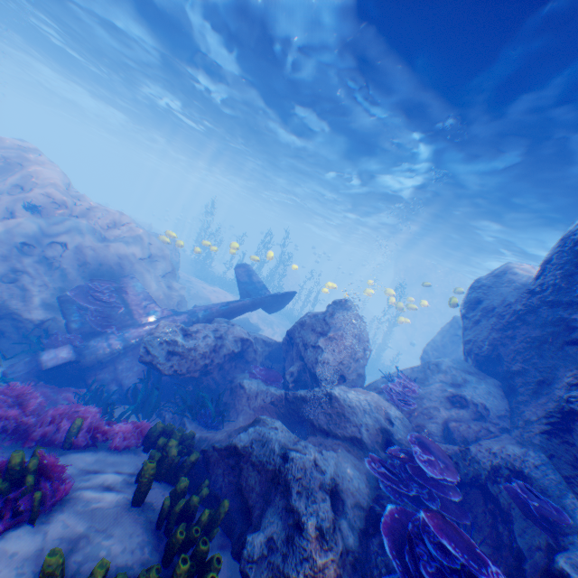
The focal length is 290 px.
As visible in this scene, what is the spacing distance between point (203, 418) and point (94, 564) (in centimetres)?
443

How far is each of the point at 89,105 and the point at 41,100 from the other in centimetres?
2066

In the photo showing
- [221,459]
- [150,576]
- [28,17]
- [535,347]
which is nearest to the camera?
[150,576]

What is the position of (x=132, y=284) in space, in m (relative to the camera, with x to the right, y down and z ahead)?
(-6.02, -0.19, 11.10)

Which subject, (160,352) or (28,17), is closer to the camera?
(160,352)

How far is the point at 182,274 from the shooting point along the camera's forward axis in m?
23.7

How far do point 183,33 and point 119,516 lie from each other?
55.1 feet

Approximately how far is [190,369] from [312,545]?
19.1 ft

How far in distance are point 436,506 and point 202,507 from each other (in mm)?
4069

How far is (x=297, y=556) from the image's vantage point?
149 inches

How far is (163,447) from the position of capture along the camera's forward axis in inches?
199

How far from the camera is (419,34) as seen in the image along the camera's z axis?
8.01 metres

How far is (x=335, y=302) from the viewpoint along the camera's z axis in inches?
390

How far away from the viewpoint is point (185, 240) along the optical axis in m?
53.7

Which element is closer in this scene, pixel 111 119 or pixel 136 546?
pixel 136 546

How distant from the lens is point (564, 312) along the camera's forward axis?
6.26 m

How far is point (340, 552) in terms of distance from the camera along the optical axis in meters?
4.00

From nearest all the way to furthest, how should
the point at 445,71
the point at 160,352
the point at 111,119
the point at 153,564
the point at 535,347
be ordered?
the point at 153,564 → the point at 535,347 → the point at 160,352 → the point at 445,71 → the point at 111,119

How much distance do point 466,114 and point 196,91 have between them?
15.4m

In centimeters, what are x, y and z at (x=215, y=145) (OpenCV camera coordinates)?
(-715, -1390, 2806)

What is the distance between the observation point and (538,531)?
4.19 m

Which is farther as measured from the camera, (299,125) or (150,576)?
(299,125)

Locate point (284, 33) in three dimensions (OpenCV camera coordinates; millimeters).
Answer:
(-142, -8904, 10086)
